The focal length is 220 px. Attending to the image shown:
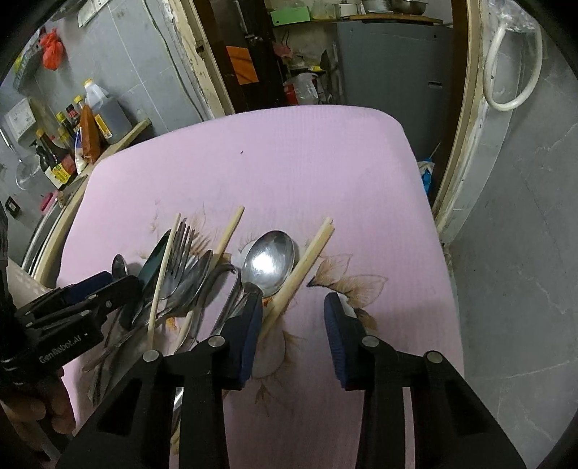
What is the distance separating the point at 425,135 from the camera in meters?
0.807

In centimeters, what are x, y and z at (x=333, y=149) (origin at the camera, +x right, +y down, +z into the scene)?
(3.9, -8.5, 18.7)

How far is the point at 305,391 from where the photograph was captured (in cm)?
9.6

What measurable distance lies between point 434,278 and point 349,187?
0.091 m

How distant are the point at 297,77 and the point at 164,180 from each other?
4.594 feet

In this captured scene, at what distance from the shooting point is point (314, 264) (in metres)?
0.137

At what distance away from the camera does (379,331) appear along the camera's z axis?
0.342 feet

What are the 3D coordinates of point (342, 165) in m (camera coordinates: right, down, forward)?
(0.043, -0.066, 0.175)

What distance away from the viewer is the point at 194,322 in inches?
5.15

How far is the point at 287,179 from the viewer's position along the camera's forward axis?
0.597 feet

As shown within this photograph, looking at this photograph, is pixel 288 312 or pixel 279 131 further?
pixel 279 131

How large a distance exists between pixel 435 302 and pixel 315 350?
0.073 metres

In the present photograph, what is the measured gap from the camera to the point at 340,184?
0.542ft

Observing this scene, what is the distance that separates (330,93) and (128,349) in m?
1.582

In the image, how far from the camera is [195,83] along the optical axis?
16.90 inches

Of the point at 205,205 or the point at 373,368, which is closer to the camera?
the point at 373,368

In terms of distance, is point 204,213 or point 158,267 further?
point 204,213

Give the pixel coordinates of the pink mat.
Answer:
(289,162)
